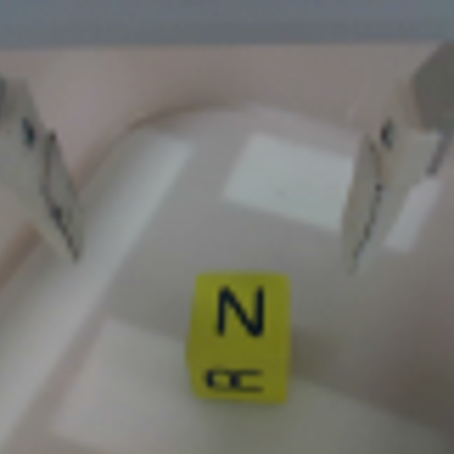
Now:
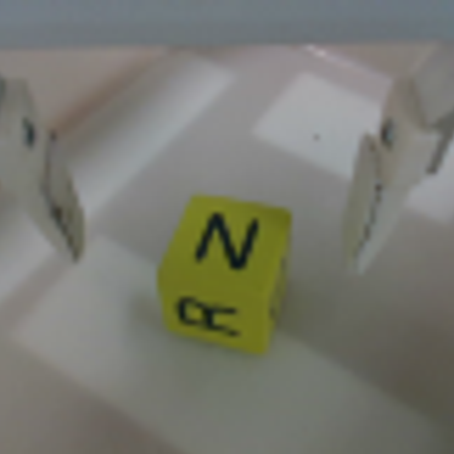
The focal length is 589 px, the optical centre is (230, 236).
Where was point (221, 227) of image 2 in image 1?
[232, 300]
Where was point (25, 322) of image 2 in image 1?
[60, 415]
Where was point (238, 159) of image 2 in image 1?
[216, 224]
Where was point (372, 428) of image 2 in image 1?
[390, 449]
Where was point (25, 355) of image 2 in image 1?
[69, 447]
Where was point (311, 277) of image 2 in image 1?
[306, 323]
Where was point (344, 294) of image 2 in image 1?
[338, 333]
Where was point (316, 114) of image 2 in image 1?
[275, 171]
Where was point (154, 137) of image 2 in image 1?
[134, 215]
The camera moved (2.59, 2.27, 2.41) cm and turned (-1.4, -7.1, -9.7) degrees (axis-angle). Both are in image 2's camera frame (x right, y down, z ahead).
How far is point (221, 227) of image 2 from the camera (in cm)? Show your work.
Same point in image 1: (232, 300)
Lens distortion: small
Corrected for the turn = (232, 300) rotated by (1.4, 7.1, 9.7) degrees = (295, 292)
Disparity in x = 295 - 221 = 74 px
Pixels from centre = 295 - 230 = 65 px
Depth = (focal length · move right - pixels from centre · move ahead) / disparity = (589 · 2.59 - 65 · 2.41) / 74 = (1525.51 - 156.65) / 74 = 1368.86 / 74 = 18.5 cm
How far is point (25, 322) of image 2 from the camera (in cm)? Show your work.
Same point in image 1: (60, 415)
Lens distortion: small
Corrected for the turn = (60, 415) rotated by (1.4, 7.1, 9.7) degrees = (112, 370)
Disparity in x = 112 - 25 = 87 px
Pixels from centre = 112 - 230 = -118 px
Depth = (focal length · move right - pixels from centre · move ahead) / disparity = (589 · 2.59 - (-118) · 2.41) / 87 = (1525.51 - (-284.38)) / 87 = 1809.89 / 87 = 20.8 cm
